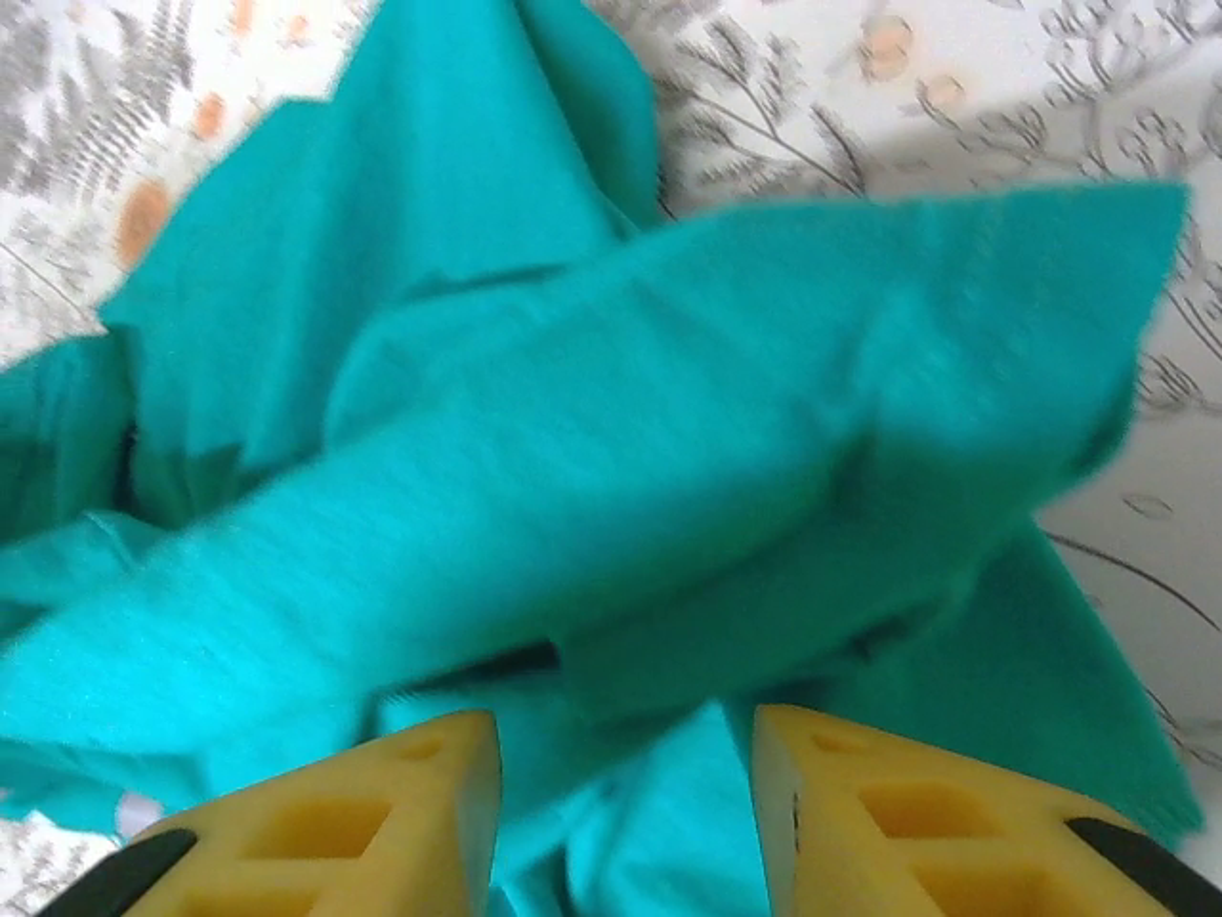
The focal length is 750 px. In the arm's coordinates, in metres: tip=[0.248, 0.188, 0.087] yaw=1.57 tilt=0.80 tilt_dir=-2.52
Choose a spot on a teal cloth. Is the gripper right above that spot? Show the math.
Teal cloth: pixel (298, 400)
Going straight down, the gripper lands at: (681, 723)
Offset right in the image ≈ -0.107 m
Offset up in the image ≈ 0.067 m
Image right, in the arm's axes = (cos(yaw), sin(yaw)) = (cos(1.57), sin(1.57)) = (0.001, 1.000)
Image up, in the arm's axes = (-sin(yaw), cos(yaw)) = (-1.000, 0.001)
Move = offset right × image right + offset up × image up = -0.107 × (0.001, 1.000) + 0.067 × (-1.000, 0.001) = (-0.067, -0.107) m
Target = tip + move = (0.248, 0.188) + (-0.067, -0.107) = (0.181, 0.081) m
Distance to move = √((-0.067)² + (-0.107)²) = 0.126 m
Lined up (within 0.02 m)? 0.126 ≥ 0.02, so no
